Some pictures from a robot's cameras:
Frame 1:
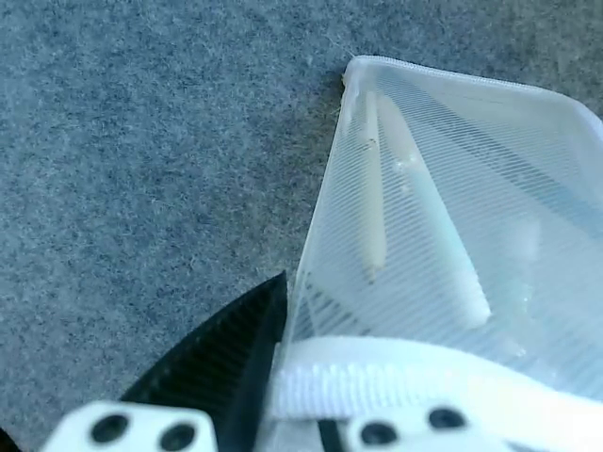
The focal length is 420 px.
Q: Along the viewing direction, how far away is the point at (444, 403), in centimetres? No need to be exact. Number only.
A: 8
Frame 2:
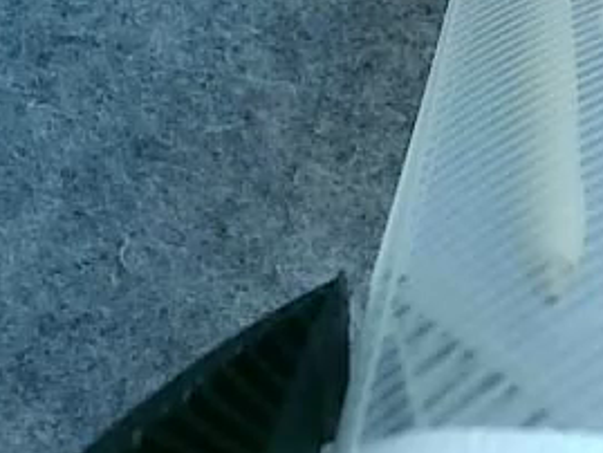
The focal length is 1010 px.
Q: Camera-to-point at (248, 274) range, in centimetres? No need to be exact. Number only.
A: 29
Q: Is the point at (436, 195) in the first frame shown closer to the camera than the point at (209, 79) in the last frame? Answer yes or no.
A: yes
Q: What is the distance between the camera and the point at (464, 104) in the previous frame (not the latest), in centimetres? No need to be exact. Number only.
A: 27
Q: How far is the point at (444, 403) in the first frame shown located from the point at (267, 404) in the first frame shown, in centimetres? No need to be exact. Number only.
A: 4
